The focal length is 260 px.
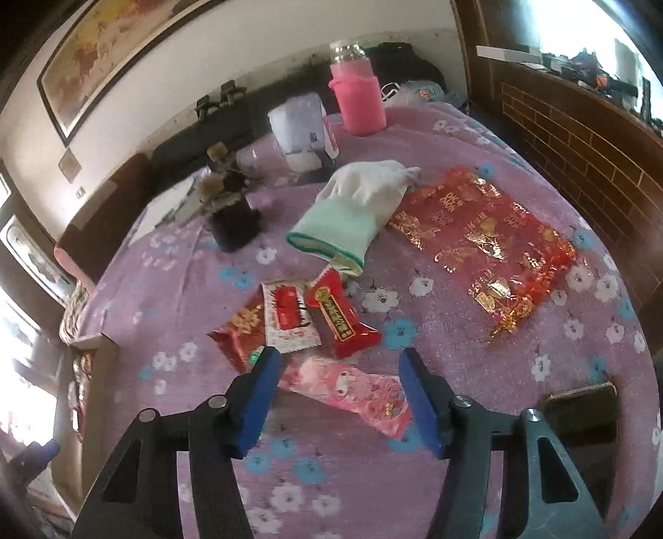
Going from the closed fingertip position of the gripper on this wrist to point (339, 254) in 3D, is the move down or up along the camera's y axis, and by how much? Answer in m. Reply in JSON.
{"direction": "up", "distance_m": 0.062}

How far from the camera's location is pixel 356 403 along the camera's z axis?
5.60 inches

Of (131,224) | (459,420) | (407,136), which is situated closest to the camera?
(459,420)

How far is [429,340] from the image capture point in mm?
168

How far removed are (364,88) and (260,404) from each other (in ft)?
1.45

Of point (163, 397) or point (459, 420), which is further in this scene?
point (163, 397)

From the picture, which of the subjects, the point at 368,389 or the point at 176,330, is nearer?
the point at 368,389

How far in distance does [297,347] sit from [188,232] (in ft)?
1.09

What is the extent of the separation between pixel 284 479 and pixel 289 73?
1.71 meters

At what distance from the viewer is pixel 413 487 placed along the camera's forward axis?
113 millimetres

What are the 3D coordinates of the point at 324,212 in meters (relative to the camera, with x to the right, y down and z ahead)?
(-0.012, -0.064, 0.219)

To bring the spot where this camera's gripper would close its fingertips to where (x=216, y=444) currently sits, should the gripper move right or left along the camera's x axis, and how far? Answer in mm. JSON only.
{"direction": "left", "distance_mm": 35}

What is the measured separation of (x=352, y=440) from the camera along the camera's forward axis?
0.14 metres

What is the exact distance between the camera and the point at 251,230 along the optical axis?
0.29 meters

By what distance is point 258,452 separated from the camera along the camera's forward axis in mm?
151

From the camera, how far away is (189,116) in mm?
1202

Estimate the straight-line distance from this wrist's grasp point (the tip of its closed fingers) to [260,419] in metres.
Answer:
0.06

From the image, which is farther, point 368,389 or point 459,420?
point 368,389

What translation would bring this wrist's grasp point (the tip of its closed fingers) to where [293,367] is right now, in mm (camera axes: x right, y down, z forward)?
(-33, 23, 48)

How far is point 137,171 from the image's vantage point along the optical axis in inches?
49.03

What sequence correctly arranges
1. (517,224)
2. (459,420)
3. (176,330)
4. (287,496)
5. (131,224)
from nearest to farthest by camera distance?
(459,420)
(287,496)
(517,224)
(176,330)
(131,224)

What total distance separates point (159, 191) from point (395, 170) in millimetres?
1771

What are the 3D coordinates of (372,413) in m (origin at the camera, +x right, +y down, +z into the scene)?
(0.020, 0.076, 0.137)

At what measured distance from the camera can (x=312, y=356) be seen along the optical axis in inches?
6.89

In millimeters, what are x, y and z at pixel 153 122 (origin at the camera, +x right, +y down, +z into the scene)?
(-1317, -1159, 1169)

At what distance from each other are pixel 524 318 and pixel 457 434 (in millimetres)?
132

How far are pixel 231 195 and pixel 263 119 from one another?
122.3cm
